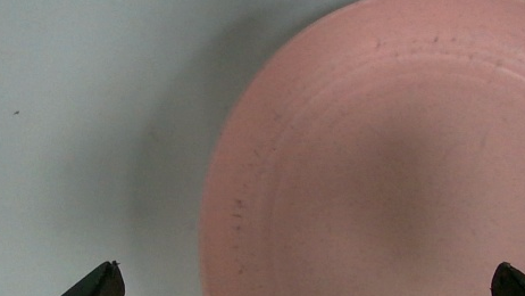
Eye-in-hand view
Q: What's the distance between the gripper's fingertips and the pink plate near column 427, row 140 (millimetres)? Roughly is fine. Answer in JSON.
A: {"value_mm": 148}
